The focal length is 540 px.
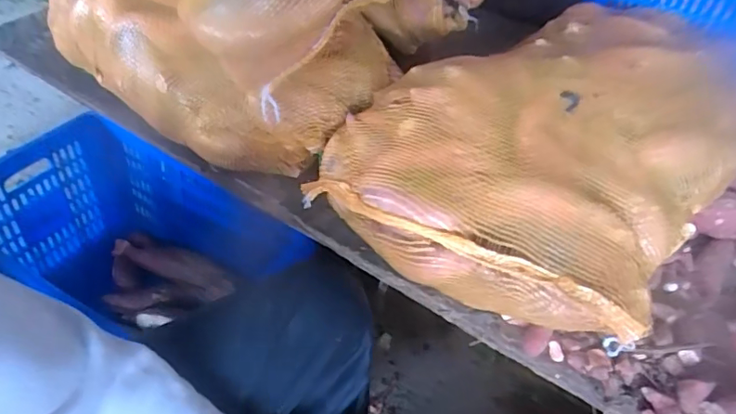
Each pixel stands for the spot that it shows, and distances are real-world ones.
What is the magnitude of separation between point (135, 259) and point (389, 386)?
0.56m

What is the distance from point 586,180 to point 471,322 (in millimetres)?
213

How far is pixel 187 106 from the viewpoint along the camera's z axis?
2.289ft

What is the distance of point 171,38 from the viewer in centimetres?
73.8

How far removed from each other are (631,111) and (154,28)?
25.45 inches

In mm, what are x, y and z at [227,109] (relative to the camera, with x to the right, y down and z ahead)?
(-189, -130, 704)

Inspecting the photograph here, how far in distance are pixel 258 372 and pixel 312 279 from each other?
9.1 cm

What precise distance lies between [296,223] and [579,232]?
0.37 metres

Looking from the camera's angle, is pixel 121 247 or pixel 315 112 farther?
pixel 121 247

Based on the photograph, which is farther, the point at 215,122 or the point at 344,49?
the point at 344,49

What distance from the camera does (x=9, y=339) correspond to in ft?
0.81

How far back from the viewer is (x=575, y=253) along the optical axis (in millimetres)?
597

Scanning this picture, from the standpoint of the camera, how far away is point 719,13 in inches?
39.66

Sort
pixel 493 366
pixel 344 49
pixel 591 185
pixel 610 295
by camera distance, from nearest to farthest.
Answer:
pixel 610 295
pixel 591 185
pixel 344 49
pixel 493 366

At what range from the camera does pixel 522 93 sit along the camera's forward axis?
2.335 feet

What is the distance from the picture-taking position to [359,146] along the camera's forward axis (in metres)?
0.71

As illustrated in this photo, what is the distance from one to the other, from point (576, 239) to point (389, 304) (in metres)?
0.47

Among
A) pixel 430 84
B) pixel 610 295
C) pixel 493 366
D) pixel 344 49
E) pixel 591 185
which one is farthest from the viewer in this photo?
pixel 493 366

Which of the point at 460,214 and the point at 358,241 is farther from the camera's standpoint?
the point at 358,241

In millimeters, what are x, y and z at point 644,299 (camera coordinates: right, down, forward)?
(285, 96, 580)

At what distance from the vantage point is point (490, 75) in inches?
28.93

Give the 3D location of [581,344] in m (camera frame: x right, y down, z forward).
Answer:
(0.248, 0.162, 0.650)

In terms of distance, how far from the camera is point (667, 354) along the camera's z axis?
65.6 centimetres
